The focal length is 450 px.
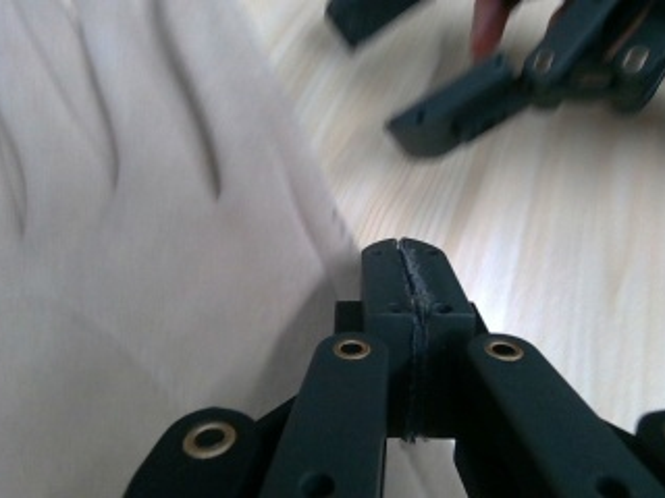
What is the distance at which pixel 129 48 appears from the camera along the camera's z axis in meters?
0.17

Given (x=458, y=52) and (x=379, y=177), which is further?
(x=458, y=52)

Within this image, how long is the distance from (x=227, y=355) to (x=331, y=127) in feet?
0.34

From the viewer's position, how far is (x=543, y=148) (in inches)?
7.68

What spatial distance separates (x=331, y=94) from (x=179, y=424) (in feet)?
0.50

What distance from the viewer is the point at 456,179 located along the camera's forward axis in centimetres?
17.5

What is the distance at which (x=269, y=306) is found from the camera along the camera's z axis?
0.12 m

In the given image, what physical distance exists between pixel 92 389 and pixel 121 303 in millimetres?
19

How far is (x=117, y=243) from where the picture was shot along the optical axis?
0.12 m

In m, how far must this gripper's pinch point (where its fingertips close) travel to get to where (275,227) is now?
0.04

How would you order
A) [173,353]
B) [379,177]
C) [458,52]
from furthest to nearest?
[458,52]
[379,177]
[173,353]

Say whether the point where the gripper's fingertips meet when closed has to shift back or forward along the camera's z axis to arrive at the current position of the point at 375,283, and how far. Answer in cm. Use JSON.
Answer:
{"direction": "back", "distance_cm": 2.1}

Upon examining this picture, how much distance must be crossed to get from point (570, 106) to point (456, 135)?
111 mm

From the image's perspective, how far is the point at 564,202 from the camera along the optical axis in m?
0.18

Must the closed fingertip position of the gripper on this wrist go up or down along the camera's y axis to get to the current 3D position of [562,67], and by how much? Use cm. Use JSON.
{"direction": "up", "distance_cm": 5.7}

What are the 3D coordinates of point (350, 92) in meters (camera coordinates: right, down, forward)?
(0.008, -0.065, 0.188)

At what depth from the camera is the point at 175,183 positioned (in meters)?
0.14

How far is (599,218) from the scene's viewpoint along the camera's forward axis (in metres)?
0.18

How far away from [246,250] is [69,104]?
7.7cm

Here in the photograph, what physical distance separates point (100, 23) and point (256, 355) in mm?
147

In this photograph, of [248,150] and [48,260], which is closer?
[48,260]

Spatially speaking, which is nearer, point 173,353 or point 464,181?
point 173,353

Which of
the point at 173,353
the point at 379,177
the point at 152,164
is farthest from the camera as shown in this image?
the point at 379,177

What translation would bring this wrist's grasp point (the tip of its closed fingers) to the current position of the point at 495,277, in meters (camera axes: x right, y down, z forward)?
(0.041, 0.002, 0.043)

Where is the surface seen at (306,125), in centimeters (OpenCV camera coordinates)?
(-1.0, -4.7, 17.4)

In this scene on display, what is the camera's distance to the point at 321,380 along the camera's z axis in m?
0.07

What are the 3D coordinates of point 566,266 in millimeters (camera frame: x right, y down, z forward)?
(88, 7, 165)
